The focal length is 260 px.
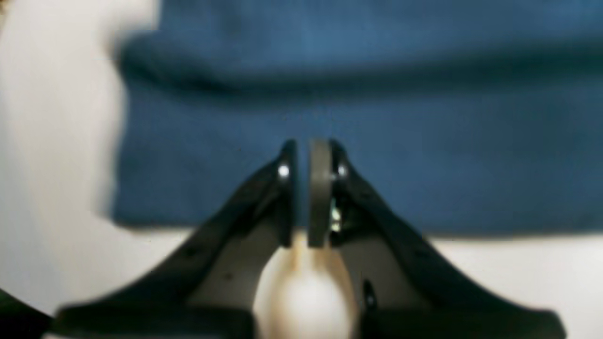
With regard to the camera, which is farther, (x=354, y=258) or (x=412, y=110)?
(x=412, y=110)

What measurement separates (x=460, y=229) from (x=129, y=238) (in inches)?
7.48

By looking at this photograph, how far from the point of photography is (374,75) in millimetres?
145

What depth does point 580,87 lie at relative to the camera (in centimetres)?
13.0

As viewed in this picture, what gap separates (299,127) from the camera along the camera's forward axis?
0.15 meters

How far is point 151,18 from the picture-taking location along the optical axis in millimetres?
168

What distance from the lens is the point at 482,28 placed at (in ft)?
0.45

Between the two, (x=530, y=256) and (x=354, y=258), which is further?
(x=530, y=256)

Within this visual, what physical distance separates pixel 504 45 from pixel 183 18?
191 millimetres

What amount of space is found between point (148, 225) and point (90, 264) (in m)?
0.05

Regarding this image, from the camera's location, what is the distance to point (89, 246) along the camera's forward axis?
16.0 cm

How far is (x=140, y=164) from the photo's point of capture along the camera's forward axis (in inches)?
6.30

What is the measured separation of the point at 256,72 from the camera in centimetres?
15.5

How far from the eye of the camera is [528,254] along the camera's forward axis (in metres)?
0.12

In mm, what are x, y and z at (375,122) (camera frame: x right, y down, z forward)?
(39, -28, 143)

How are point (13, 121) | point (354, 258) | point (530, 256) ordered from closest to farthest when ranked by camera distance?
point (354, 258)
point (530, 256)
point (13, 121)

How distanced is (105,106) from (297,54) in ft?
0.43

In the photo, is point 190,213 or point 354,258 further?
point 190,213

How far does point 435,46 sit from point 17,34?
29.7 centimetres

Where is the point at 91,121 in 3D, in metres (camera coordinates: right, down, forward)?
(-0.143, -0.034, 0.168)

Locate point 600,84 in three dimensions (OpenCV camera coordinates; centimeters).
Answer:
(15.1, -4.6, 12.8)

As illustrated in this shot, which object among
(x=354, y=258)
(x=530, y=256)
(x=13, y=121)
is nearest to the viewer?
(x=354, y=258)

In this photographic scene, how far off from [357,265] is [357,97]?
0.313ft
